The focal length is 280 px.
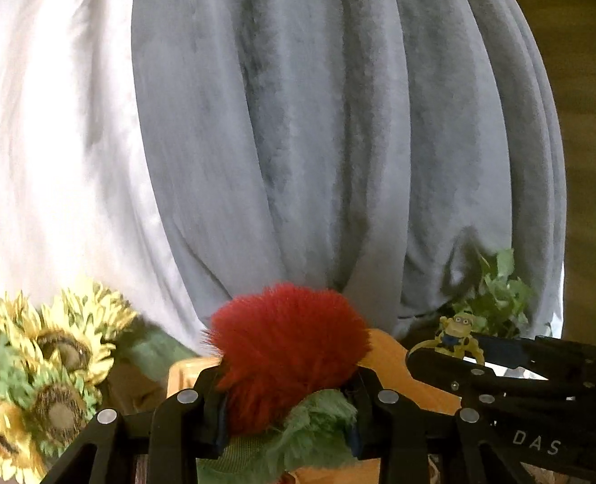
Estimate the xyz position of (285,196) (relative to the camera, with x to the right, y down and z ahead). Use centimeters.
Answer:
(-1.4, -5.3, 32.3)

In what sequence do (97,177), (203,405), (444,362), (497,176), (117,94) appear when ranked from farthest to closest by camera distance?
(497,176) > (117,94) > (97,177) > (444,362) > (203,405)

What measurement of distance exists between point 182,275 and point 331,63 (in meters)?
0.376

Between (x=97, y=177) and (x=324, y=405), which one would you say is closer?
(x=324, y=405)

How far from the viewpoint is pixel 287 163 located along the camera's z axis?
1.015 ft

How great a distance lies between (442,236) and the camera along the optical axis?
39.9 cm

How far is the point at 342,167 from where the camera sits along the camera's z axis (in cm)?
36.1

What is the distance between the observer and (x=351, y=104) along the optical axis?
0.334m

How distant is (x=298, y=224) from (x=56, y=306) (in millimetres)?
286

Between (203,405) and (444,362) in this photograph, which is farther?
(444,362)

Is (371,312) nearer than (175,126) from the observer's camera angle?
No

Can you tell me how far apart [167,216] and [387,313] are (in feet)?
1.136

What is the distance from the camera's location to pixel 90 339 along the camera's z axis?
18.6cm

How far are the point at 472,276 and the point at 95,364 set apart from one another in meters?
0.559

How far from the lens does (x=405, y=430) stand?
0.185 feet

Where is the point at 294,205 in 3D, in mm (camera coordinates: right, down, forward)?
(-4, -44, 327)

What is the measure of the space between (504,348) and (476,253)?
294 millimetres

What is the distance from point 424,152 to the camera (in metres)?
0.383

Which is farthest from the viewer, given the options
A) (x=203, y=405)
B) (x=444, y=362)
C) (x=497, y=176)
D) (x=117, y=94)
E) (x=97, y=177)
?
(x=497, y=176)

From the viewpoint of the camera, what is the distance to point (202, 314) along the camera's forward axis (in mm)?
411

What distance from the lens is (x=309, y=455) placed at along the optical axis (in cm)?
7.3

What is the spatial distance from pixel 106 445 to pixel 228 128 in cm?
27.9

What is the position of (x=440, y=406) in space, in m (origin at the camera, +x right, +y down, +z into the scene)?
(0.155, 0.169, 0.230)
